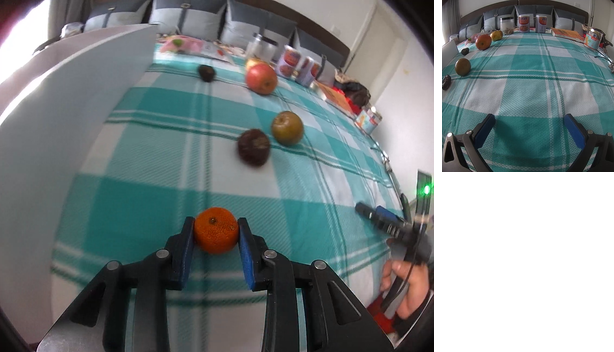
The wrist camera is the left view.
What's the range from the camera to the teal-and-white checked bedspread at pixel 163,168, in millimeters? ~153 mm
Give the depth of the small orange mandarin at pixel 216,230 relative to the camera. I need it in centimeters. ~10.3 cm
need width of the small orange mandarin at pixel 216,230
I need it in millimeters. ~29 mm
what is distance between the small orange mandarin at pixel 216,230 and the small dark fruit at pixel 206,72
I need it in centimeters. ~28.4 cm
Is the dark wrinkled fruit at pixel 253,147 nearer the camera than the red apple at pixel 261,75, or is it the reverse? The dark wrinkled fruit
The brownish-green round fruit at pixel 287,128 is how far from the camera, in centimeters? ~19.6 cm
